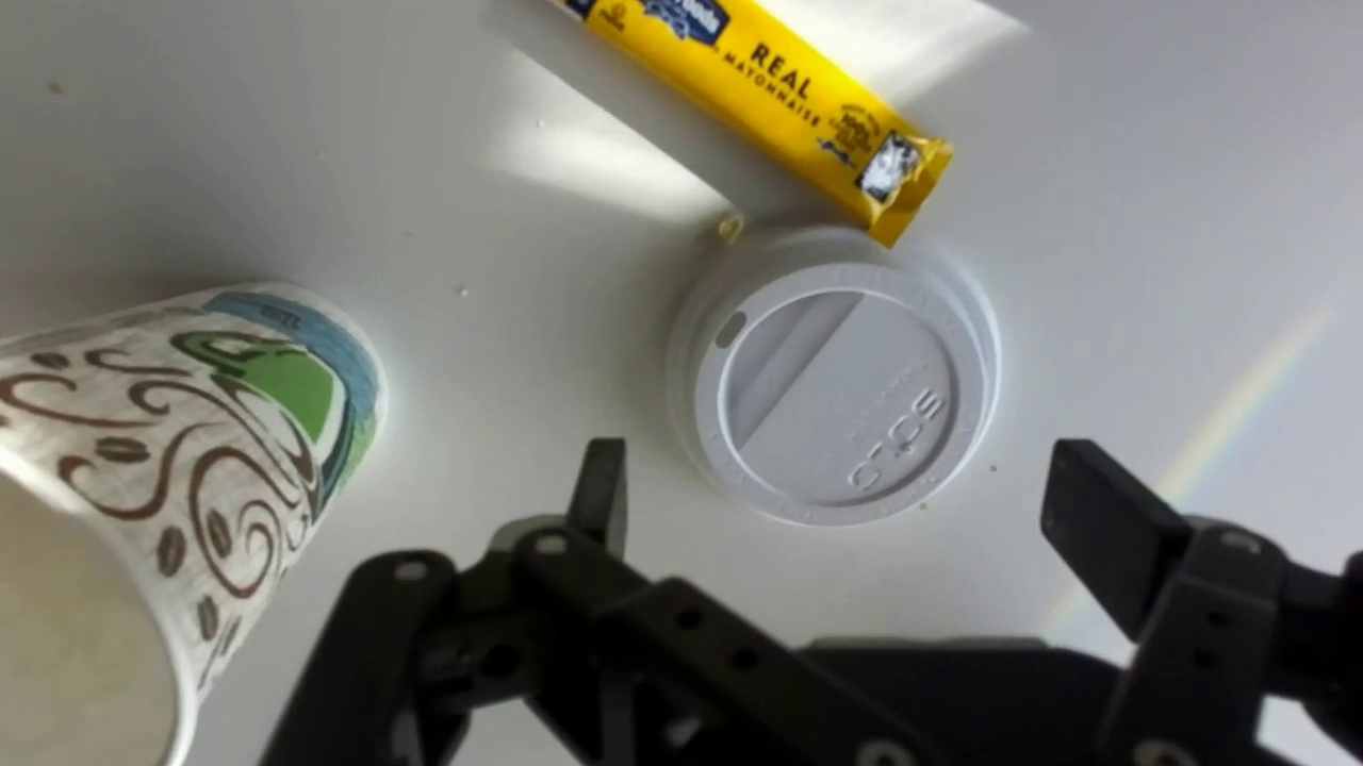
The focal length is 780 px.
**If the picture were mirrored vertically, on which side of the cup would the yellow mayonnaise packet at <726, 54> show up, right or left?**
right

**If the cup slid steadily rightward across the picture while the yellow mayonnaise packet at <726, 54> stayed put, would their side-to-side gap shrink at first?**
yes

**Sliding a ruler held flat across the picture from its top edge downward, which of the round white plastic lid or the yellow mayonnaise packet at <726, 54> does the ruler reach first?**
the yellow mayonnaise packet

